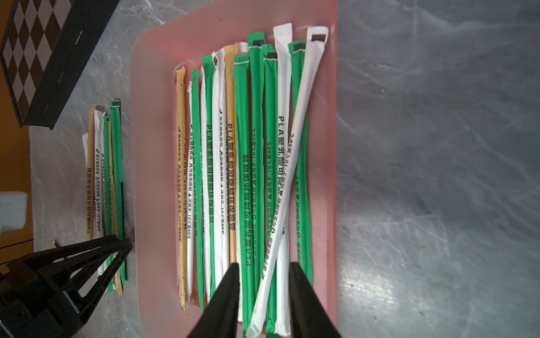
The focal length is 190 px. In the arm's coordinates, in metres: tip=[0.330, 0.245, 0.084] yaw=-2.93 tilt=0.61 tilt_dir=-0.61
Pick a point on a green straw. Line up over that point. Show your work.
Green straw: at (240, 59)
Where the gripper would land: (299, 232)
Error right in the picture ≈ -0.051 m
Error up in the picture ≈ 0.135 m
Picture right, in the arm's axes = (cos(yaw), sin(yaw)) = (cos(-2.93), sin(-2.93)) = (-0.978, -0.210)
Picture up, in the arm's axes = (-sin(yaw), cos(yaw)) = (0.210, -0.978)
Move = error right × picture right + error up × picture up = -0.051 × (-0.978, -0.210) + 0.135 × (0.210, -0.978) = (0.078, -0.121) m
Target = tip + move = (0.330, 0.245) + (0.078, -0.121) = (0.408, 0.124) m
Distance to move = √(0.078² + (-0.121)²) = 0.144 m
Already lined up (within 0.02 m)? 0.144 ≥ 0.02, so no
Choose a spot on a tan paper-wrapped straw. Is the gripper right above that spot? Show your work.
Tan paper-wrapped straw: at (180, 72)
Where the gripper would land: (299, 232)
Error right in the picture ≈ -0.131 m
Error up in the picture ≈ 0.141 m
Picture right, in the arm's axes = (cos(yaw), sin(yaw)) = (cos(-2.93), sin(-2.93)) = (-0.978, -0.210)
Picture up, in the arm's axes = (-sin(yaw), cos(yaw)) = (0.210, -0.978)
Move = error right × picture right + error up × picture up = -0.131 × (-0.978, -0.210) + 0.141 × (0.210, -0.978) = (0.158, -0.110) m
Target = tip + move = (0.330, 0.245) + (0.158, -0.110) = (0.488, 0.135) m
Distance to move = √(0.158² + (-0.110)²) = 0.193 m
Lined up (within 0.02 m)? 0.193 ≥ 0.02, so no
